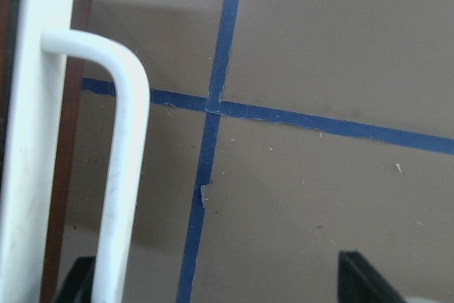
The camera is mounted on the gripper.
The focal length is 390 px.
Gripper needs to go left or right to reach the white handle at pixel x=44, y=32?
left

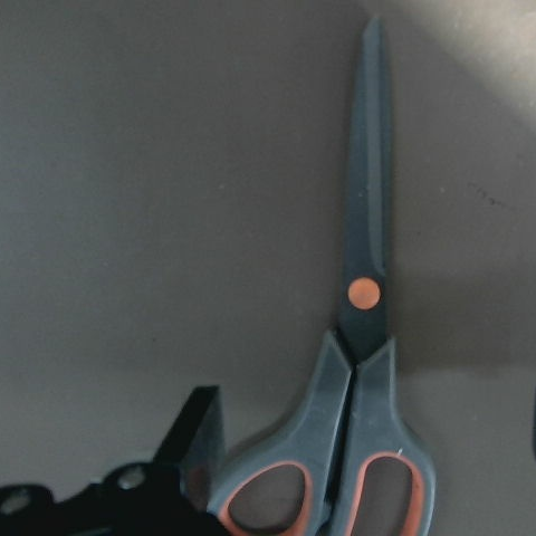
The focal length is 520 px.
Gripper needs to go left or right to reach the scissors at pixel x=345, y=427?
left

